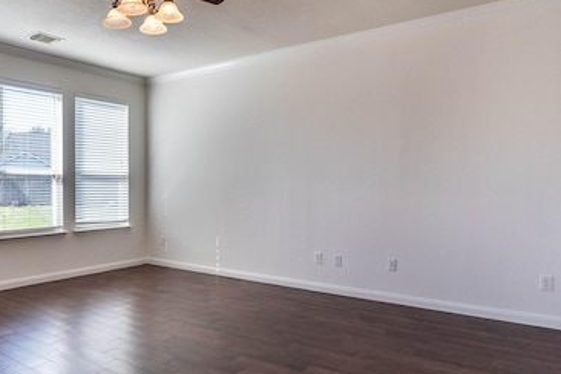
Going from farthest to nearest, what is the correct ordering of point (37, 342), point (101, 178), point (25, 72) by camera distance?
point (101, 178) → point (25, 72) → point (37, 342)

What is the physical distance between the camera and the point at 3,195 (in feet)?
15.3

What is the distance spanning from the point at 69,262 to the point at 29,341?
2.34m

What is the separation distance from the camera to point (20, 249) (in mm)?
4805

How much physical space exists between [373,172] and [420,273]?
1.08 metres

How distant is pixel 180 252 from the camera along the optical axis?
6.15 meters

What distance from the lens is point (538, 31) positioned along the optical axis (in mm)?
4022

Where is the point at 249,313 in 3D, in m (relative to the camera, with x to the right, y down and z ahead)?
(-0.32, 1.17, 4.13)

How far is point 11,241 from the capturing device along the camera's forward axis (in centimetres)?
471

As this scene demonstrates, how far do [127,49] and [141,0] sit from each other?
8.57 feet

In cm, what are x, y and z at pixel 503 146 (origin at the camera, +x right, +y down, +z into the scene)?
(189, -35, 420)

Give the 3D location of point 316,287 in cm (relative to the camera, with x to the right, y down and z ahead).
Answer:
(36, 111, 505)

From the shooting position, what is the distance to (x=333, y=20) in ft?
14.3

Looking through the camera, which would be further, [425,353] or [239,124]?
[239,124]

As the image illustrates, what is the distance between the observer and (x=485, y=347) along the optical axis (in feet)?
11.5

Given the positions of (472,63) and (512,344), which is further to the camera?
(472,63)

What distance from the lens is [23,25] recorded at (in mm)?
4025

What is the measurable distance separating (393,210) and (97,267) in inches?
149

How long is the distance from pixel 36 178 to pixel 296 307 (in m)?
3.38

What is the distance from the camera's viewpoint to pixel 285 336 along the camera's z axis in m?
3.56

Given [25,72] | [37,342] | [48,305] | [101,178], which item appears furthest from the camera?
[101,178]

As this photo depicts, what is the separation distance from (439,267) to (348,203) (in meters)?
1.05

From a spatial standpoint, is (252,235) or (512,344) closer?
(512,344)
